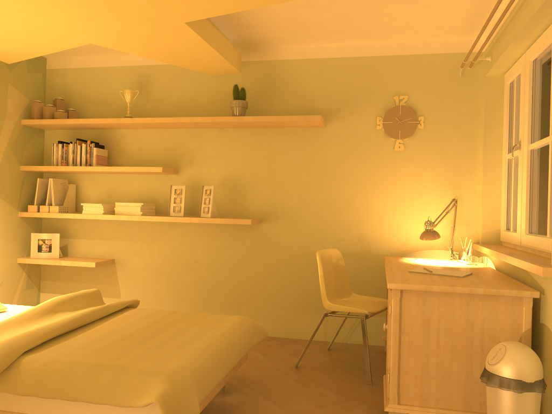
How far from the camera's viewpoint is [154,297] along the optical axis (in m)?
4.19

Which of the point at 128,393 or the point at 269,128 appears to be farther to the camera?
the point at 269,128

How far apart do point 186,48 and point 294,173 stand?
1.29m

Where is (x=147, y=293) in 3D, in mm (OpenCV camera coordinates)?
(-1130, 761, 4203)

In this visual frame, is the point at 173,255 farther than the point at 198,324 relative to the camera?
Yes

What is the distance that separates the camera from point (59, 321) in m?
2.31

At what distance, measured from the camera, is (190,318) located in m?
2.72

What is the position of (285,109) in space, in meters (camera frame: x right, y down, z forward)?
(0.08, -0.81, 3.96)

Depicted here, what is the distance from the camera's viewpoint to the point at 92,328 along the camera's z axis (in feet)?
8.08

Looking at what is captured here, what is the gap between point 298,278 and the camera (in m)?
3.92

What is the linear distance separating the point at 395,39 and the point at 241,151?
4.94 feet

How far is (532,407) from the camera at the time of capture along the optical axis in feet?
6.21

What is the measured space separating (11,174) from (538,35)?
4.03 m

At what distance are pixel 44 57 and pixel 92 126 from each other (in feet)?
2.95

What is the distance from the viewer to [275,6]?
3164mm

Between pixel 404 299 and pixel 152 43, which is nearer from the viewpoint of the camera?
pixel 404 299

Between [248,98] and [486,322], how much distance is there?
2.60 meters

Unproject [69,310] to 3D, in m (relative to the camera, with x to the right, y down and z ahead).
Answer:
(-1.21, 0.60, 2.80)

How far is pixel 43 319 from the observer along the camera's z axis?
2589 mm

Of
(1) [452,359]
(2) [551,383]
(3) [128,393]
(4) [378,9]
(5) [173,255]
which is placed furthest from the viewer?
(5) [173,255]

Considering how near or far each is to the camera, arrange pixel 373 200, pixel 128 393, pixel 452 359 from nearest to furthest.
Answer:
pixel 128 393 → pixel 452 359 → pixel 373 200

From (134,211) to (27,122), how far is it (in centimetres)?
126

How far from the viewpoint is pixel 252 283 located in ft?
13.1
